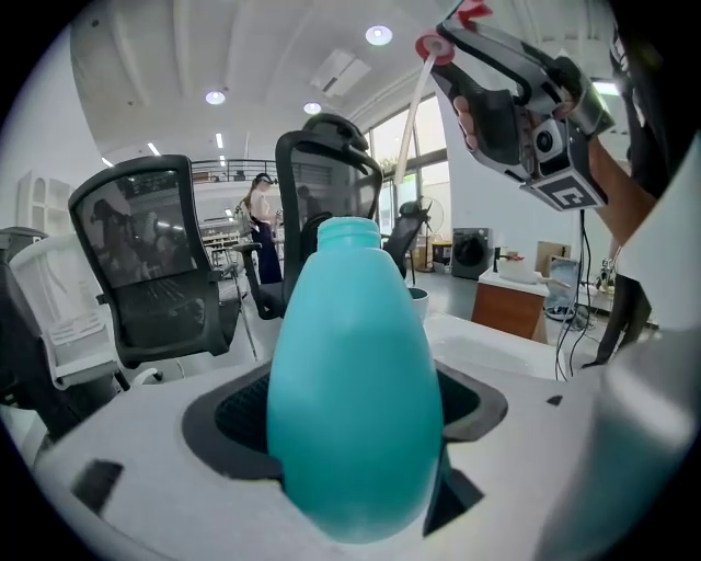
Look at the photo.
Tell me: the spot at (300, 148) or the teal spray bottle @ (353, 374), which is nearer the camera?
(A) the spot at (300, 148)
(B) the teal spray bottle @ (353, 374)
(B) the teal spray bottle @ (353, 374)
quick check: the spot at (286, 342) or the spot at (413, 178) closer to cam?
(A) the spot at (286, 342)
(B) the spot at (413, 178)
(A) the spot at (286, 342)
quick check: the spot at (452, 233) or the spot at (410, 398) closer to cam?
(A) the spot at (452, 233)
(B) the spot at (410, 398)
(B) the spot at (410, 398)
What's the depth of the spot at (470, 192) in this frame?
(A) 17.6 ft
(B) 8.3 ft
(B) 8.3 ft
